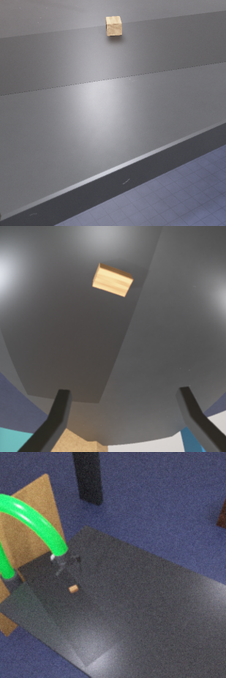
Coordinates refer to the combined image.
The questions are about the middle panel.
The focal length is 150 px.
(1) how far should the hand go to the side and up or down to be in front of the block
A rough figure will do. Spell it out.
Solution: Zero inches left, two inches up.
(2) How far ahead, along the approach direction, is the block from the gripper fingers? A rough figure will do. Spell it out.
Solution: Four inches.
